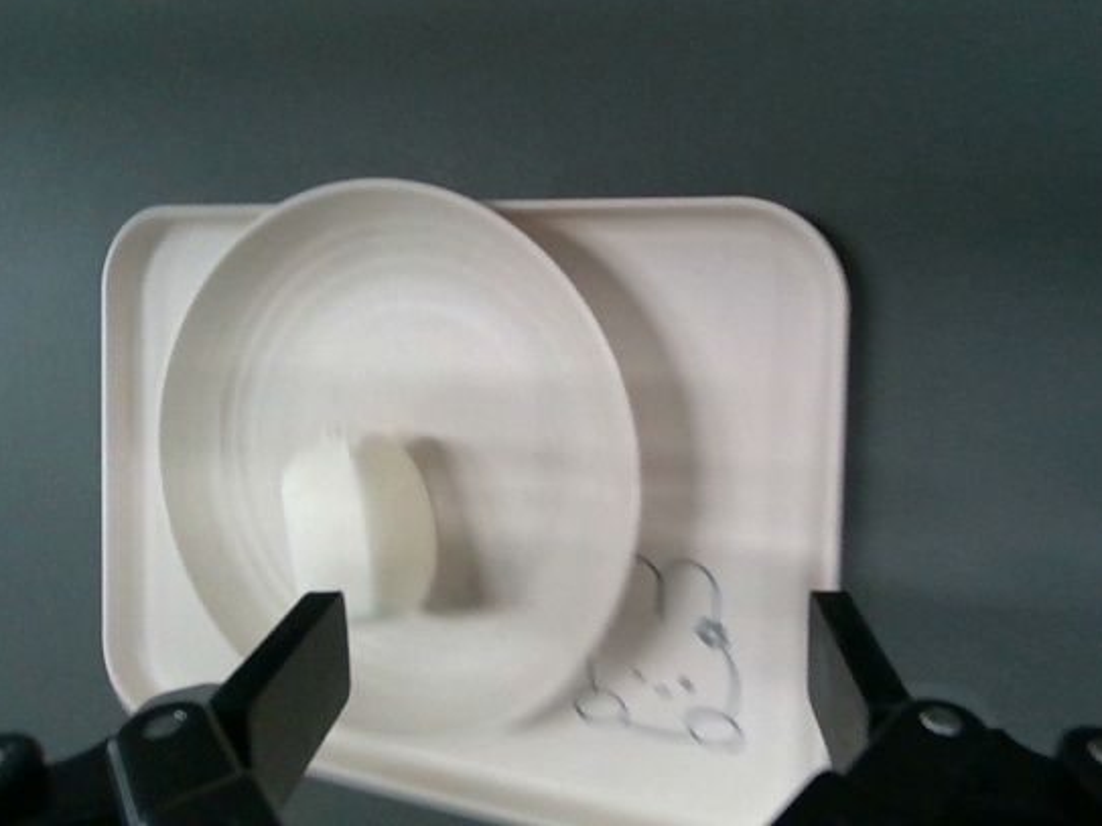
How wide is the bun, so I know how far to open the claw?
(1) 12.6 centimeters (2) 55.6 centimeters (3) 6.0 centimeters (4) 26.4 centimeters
3
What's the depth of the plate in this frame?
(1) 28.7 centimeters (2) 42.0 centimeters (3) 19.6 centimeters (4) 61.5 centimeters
1
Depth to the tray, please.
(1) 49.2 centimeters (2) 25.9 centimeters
2
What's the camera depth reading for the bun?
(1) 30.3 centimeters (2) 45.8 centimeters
1
